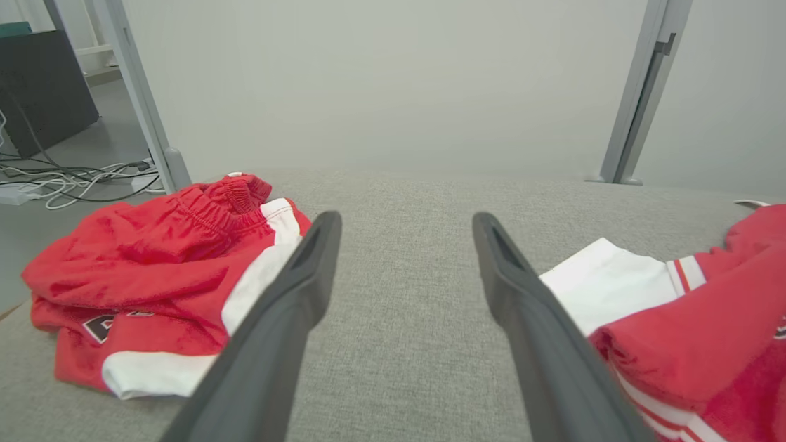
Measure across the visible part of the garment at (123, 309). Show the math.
Physical size ≈ 15.6 cm
Opposite edges: (71, 382), (215, 182)
Size in pixels = sqrt((215 - 71)^2 + (382 - 182)^2) = 246 px
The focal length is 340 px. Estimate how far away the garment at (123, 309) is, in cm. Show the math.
Distance from the camera = focal length * physical size / size in pixels = 340 * 15.6 / 246 = 21.6 cm
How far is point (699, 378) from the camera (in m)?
0.139
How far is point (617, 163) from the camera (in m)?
0.658
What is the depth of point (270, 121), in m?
0.734
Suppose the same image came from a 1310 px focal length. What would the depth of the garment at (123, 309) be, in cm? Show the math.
Distance from the camera = focal length * physical size / size in pixels = 1310 * 15.6 / 246 = 83.1 cm
